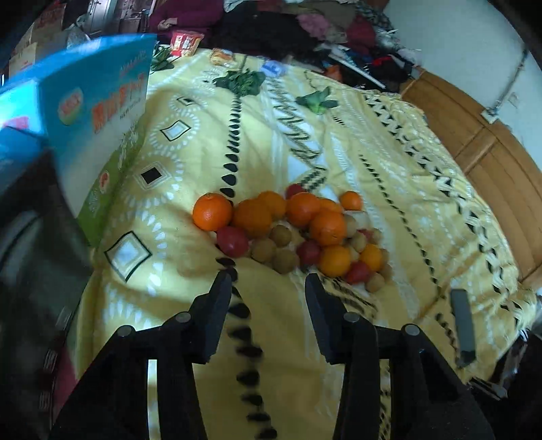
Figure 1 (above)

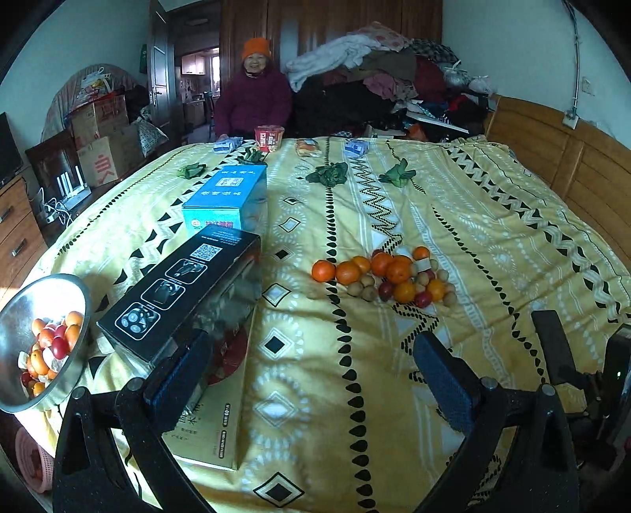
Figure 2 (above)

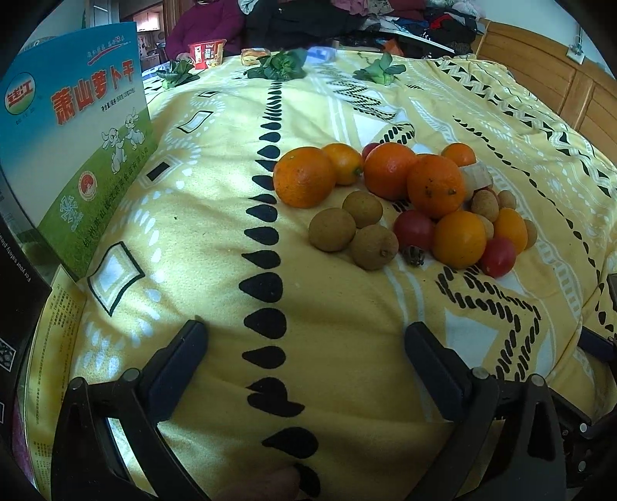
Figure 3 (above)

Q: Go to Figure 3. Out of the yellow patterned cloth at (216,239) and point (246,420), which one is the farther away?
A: yellow patterned cloth at (216,239)
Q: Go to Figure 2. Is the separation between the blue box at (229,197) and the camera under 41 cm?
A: yes
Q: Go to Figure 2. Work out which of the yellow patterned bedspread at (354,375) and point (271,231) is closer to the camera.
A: yellow patterned bedspread at (354,375)
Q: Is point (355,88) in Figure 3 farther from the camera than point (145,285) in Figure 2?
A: yes
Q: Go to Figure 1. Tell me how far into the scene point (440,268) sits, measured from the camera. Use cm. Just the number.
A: 27.4
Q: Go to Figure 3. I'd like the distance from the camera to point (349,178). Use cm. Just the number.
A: 15.5
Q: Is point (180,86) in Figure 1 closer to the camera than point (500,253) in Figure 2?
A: yes
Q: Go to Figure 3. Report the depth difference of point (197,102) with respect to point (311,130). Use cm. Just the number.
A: 3.6
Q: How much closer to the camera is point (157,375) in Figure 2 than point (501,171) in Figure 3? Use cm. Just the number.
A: 12.1
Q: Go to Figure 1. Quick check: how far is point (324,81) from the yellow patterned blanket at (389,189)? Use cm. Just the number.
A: 81.4
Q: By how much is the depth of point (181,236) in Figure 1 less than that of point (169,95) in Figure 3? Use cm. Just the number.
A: 13.1
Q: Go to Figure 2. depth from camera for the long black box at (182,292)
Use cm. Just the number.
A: 17.8
